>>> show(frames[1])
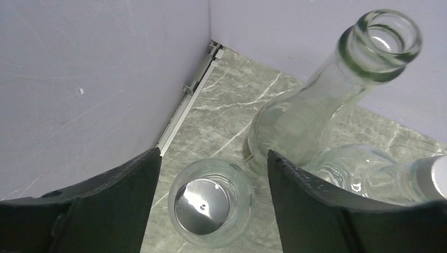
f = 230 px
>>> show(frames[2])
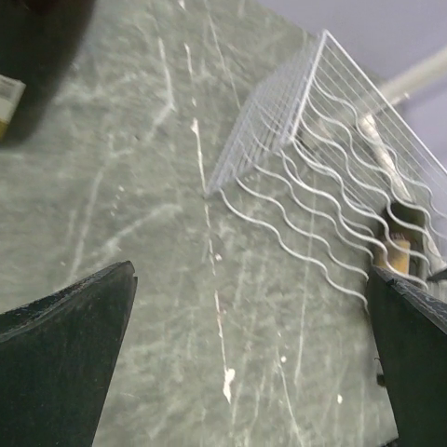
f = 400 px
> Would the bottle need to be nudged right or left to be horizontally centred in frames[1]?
left
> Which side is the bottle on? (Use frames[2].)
left
